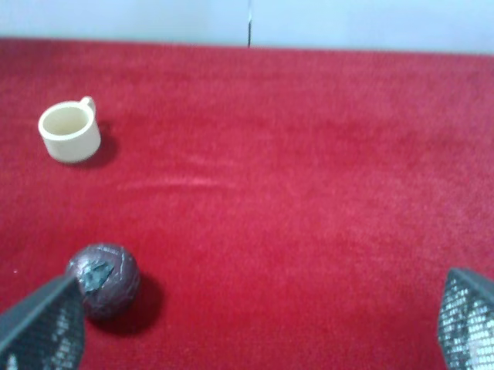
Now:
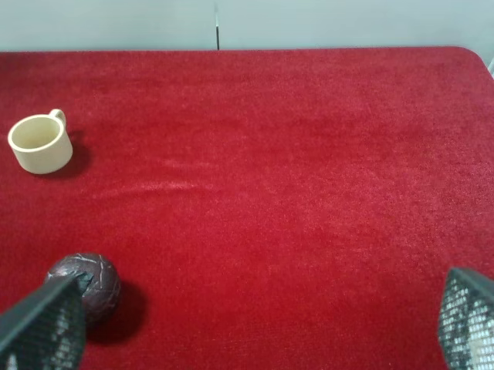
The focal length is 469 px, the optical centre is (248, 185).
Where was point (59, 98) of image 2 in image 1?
[90, 87]
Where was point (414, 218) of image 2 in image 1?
[438, 230]
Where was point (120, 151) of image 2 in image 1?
[147, 144]
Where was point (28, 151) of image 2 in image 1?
[57, 138]
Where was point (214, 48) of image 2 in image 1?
[245, 45]
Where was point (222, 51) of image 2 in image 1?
[253, 48]
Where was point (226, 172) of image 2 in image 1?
[250, 171]
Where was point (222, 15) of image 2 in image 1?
[255, 13]
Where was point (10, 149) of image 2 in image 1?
[40, 135]
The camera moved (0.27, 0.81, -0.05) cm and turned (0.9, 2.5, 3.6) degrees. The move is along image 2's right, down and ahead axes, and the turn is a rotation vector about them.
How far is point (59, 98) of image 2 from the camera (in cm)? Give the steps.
Match in image 1: (90, 87)
Lens distortion: small
Without the rotation = (90, 87) rotated by (-0.9, -2.5, -3.6) degrees = (62, 104)
Parallax in y = 104 − 98 = 6 px, too small to triangulate
Depth ≈ 57.5 cm
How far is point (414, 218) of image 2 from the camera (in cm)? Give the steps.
Match in image 1: (438, 230)
Lens distortion: small
Without the rotation = (438, 230) rotated by (-0.9, -2.5, -3.6) degrees = (417, 225)
Parallax in y = 225 − 218 = 7 px, too small to triangulate
Depth ≈ 47.1 cm
